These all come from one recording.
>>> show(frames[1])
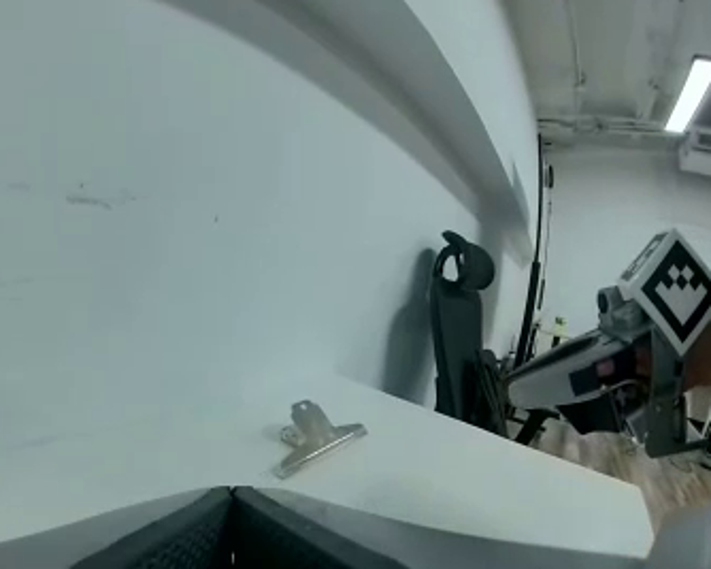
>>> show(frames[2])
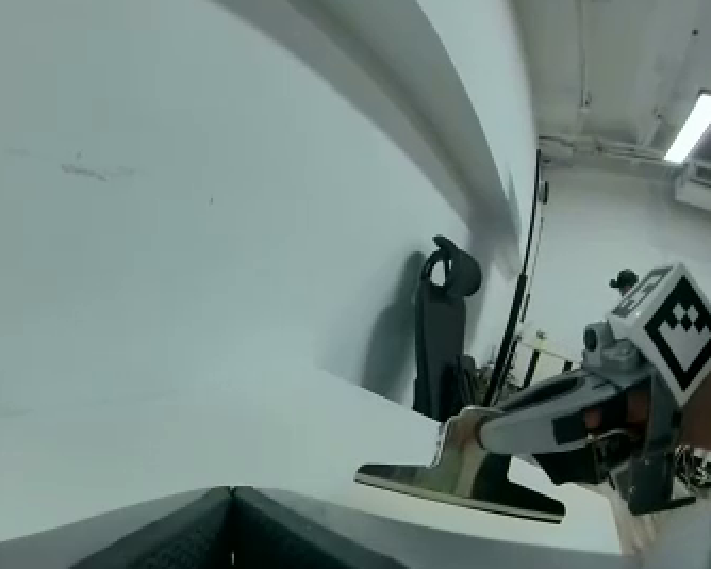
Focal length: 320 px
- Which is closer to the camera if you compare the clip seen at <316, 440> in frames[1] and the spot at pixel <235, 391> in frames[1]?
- The clip seen at <316, 440> in frames[1]
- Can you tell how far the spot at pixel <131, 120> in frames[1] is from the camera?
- 12.9 inches
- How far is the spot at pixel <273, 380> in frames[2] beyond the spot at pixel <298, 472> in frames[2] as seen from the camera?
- 10.5 inches
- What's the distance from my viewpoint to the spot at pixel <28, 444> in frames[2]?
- 7.8 inches
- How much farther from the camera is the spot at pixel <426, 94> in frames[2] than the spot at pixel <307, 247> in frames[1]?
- 12.3 inches
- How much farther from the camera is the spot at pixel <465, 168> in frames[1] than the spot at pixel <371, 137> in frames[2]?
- 27.9 inches
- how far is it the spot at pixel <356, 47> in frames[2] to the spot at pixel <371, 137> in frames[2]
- 8.5 inches
